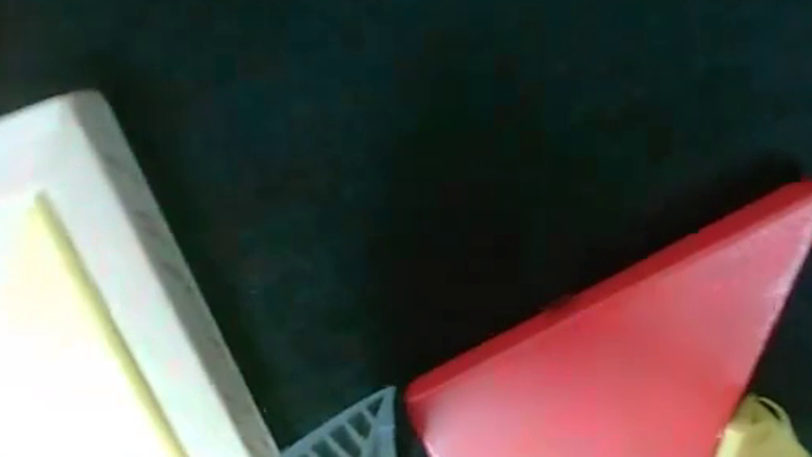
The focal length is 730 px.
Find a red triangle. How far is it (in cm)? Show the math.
Pixel: (569, 430)
Endpoints: (491, 339), (714, 440)
Apparent size = √((714 - 491)² + (440 - 339)²) = 245 px
Real size ≈ 3.8 cm
Depth = focal length · real size / apparent size = 730 · 3.8 / 245 = 11.3 cm
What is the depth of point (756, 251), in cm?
10.0
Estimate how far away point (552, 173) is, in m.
0.105
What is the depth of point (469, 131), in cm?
10.4
